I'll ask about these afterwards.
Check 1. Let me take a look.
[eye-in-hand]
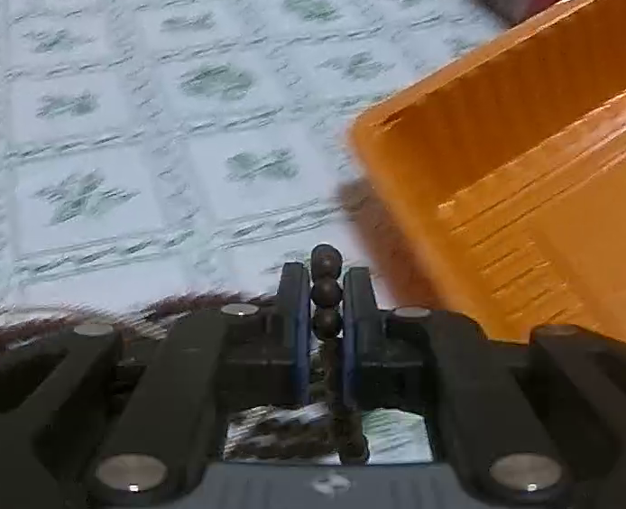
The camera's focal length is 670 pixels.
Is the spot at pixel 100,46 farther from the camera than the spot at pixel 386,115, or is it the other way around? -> The spot at pixel 100,46.
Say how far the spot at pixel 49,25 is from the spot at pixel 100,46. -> About 5.2 cm, straight-line.
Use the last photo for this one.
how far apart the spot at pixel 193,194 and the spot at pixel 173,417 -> Just about 27.9 cm.
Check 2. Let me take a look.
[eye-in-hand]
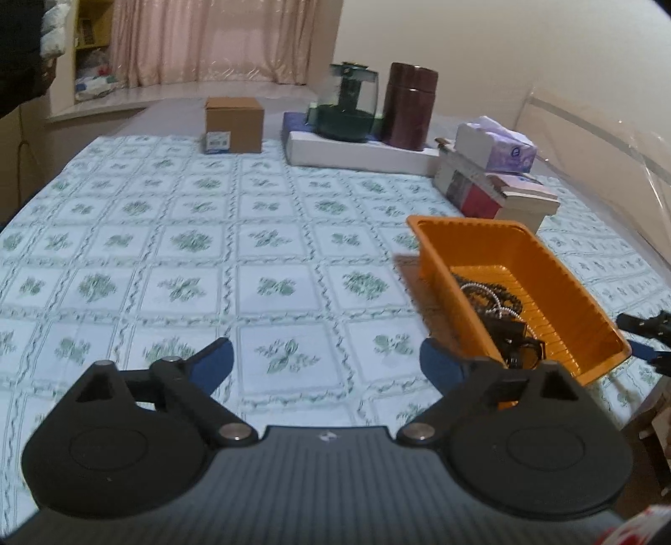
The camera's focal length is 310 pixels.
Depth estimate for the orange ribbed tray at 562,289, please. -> Roughly 31.6 cm from the viewpoint.
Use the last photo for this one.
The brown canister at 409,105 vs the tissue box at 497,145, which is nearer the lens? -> The tissue box, it seems.
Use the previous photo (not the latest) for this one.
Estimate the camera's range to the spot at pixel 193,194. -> Depth: 34.6 cm.
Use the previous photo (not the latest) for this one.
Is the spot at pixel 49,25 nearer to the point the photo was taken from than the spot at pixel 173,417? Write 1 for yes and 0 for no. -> 0
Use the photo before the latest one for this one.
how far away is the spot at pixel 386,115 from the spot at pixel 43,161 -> About 18.7 cm, straight-line.
